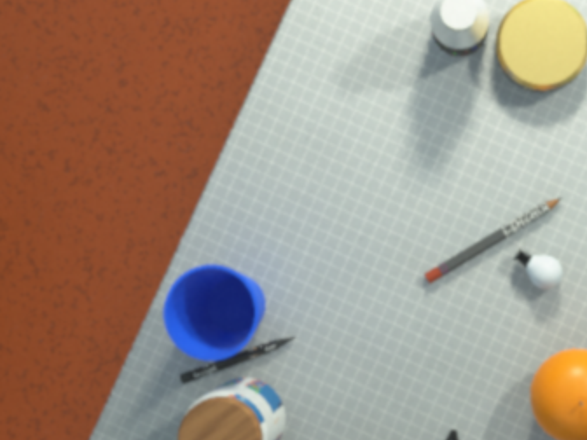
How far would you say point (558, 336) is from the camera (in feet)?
3.68

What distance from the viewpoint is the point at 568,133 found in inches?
44.15

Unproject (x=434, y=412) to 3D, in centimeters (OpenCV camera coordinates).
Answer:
(12.7, 17.5, 113.7)

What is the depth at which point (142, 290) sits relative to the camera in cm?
213.1

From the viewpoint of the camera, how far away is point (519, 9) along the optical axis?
43.08 inches

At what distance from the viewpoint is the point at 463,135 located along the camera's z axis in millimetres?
1135

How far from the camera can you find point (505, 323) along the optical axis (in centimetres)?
112.8

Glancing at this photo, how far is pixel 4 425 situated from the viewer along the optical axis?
2161mm

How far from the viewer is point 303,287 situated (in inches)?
45.46

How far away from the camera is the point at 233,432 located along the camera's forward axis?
1.04 metres
